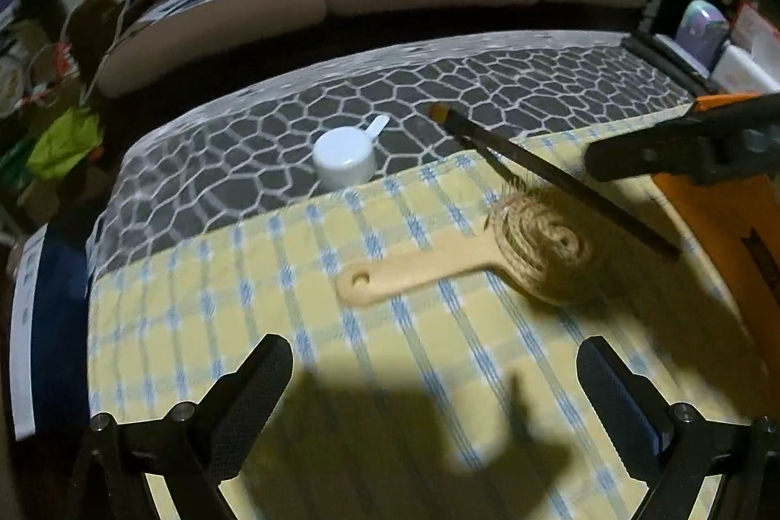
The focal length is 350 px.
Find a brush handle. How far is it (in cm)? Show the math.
Location: (366, 281)
Endpoints: (337, 290), (497, 247)
Apparent size = √((497 - 337)² + (290 - 247)²) = 166 px
Real size ≈ 9.8 cm
Distance = focal length · real size / apparent size = 350 · 9.8 / 166 = 20.7 cm
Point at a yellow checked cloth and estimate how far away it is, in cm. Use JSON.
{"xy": [435, 458], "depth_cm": 14.6}
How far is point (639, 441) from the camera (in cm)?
6.3
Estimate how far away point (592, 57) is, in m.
0.393
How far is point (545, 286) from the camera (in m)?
0.192
